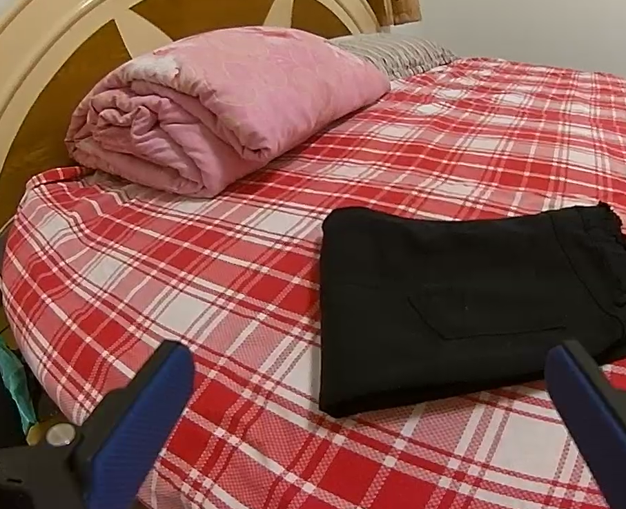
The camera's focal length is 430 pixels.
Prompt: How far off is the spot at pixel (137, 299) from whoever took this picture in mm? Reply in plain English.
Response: From the look of it, the spot at pixel (137, 299) is 439 millimetres from the camera.

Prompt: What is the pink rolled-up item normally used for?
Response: It is used to keep a person warm while sleeping.

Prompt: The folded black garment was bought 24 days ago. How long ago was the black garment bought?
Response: 24 days ago

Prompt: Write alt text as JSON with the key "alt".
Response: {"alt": "A folded black garment and a rolled pink quilt on a bed with a red and white plaid cover"}

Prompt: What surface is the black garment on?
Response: A bed with a plaid cover

